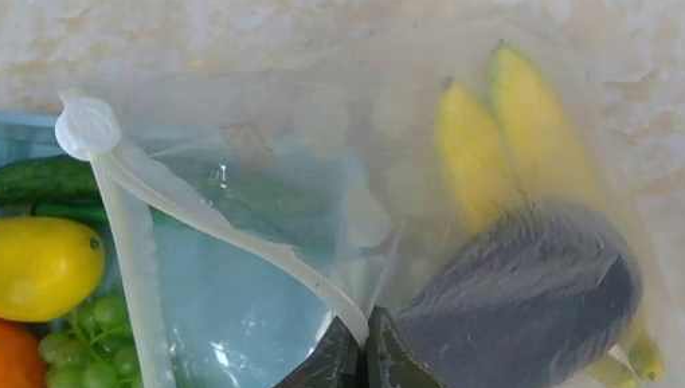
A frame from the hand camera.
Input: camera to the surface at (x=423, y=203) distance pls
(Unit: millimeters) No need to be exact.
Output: 328 millimetres
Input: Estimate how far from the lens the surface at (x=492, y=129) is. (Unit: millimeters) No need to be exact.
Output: 319 millimetres
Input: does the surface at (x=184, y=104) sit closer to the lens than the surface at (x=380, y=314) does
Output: Nope
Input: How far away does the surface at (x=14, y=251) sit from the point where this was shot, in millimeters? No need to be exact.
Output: 335 millimetres
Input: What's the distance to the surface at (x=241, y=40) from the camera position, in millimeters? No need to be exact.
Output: 371 millimetres
